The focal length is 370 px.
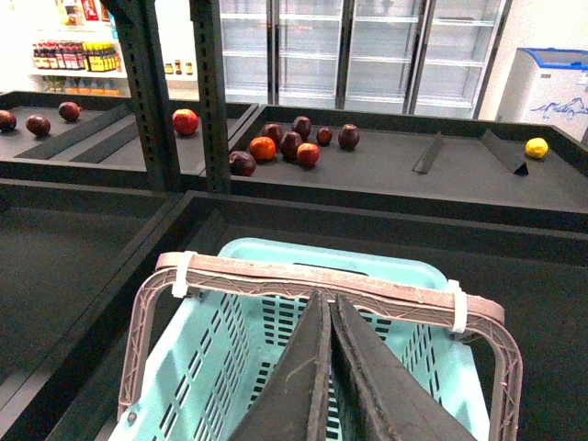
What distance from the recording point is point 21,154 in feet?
3.878

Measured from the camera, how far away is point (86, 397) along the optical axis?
0.505 meters

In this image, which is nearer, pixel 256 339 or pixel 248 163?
pixel 256 339

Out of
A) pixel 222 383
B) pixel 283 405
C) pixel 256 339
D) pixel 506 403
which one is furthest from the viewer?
pixel 256 339

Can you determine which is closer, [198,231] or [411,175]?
[198,231]

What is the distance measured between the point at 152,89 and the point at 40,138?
90.3cm

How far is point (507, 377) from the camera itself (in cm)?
25.1

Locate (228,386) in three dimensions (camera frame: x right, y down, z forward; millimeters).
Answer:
(-86, 213, 480)

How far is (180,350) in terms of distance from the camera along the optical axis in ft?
1.177

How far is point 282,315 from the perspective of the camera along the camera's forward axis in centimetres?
52.7

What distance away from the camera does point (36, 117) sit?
1.386m

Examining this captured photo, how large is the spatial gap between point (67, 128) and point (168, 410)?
4.966ft

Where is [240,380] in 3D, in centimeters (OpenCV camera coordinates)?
(-7.6, 22.3, 52.1)

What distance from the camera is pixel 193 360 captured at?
1.268ft

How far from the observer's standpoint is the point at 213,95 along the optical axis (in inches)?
30.22

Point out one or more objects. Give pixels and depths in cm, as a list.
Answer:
- handle bar (275,276): 27.8 cm
- basket (210,367): 42.6 cm

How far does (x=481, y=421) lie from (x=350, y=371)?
0.942ft

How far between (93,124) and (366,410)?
1.733 m
